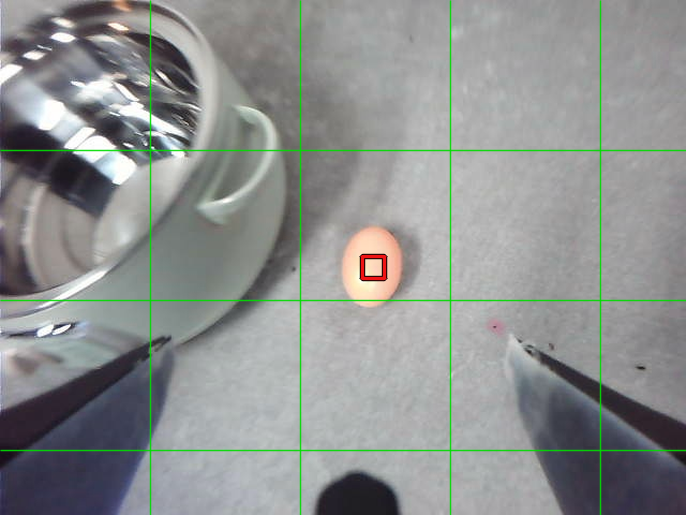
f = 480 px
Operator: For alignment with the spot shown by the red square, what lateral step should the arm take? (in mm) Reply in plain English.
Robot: For the spot shown by the red square: 14 millimeters right.
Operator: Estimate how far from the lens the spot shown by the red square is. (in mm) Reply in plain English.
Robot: Its depth is about 328 millimeters.
